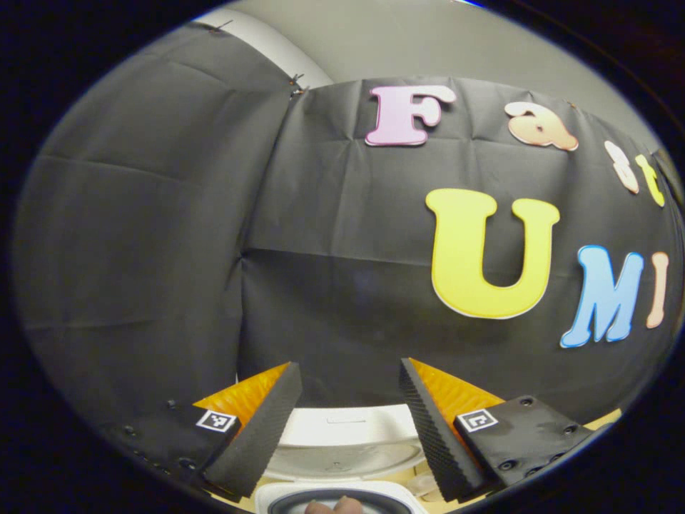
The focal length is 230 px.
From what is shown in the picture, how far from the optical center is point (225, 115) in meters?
0.543

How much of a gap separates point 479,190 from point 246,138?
2.512ft

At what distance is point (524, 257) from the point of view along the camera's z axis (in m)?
0.428

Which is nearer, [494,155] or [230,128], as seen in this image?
[494,155]

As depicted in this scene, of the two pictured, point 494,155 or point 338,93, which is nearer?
point 494,155

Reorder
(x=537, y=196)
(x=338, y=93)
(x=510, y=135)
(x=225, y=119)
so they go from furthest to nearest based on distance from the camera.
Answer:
(x=338, y=93) → (x=225, y=119) → (x=510, y=135) → (x=537, y=196)

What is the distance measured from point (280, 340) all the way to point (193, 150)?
27.28 inches

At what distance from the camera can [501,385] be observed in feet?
1.296

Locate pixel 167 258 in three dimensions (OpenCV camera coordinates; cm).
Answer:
(-44.6, 0.0, 45.4)

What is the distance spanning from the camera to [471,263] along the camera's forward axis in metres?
0.476

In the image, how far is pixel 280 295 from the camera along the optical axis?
2.145ft

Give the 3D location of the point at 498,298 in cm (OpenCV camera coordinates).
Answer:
(36.6, 11.0, 43.7)

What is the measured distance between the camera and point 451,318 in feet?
1.578

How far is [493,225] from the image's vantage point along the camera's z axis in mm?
472

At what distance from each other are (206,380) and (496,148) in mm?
1178

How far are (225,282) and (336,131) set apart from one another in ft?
2.308

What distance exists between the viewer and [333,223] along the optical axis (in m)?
0.634

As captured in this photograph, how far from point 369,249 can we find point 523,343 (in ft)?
1.640

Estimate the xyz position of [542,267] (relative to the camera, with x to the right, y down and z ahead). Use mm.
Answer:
(488, 26, 396)

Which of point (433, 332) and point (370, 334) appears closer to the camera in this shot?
point (433, 332)

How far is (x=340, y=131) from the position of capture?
28.32 inches

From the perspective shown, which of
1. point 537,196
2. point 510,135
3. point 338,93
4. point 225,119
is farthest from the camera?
point 338,93

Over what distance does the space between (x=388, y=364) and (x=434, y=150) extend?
0.690m
